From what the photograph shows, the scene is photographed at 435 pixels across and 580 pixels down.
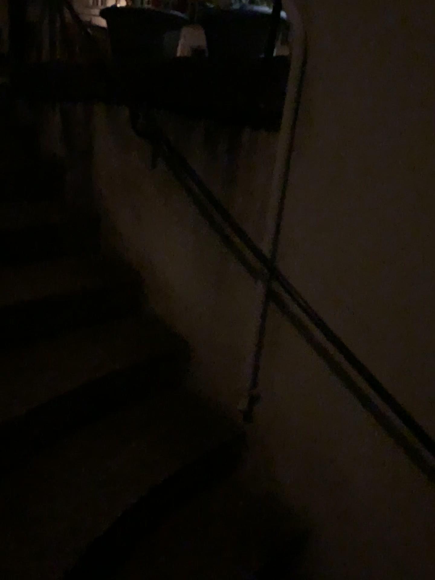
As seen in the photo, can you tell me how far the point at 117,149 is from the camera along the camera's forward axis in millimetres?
2004

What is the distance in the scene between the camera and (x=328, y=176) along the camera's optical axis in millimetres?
1296

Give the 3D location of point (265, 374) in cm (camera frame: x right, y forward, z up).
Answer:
(16, 159, -29)

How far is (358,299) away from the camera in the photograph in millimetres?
1292

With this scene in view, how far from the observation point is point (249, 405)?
167 cm

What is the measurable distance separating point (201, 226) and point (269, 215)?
324 mm

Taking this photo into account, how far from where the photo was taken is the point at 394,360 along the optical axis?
49.1 inches

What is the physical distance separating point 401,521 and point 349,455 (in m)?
0.20

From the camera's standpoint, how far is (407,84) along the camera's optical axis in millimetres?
1105

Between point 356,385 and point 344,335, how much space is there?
0.45 ft

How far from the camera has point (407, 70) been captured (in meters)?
1.10

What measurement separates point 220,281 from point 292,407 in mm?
485

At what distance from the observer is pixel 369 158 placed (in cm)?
120

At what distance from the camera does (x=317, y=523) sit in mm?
1522

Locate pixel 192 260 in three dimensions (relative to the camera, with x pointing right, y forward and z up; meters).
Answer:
(-0.09, 1.77, 0.08)

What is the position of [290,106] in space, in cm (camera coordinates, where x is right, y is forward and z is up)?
(20, 134, 49)

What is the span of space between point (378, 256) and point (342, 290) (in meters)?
0.15
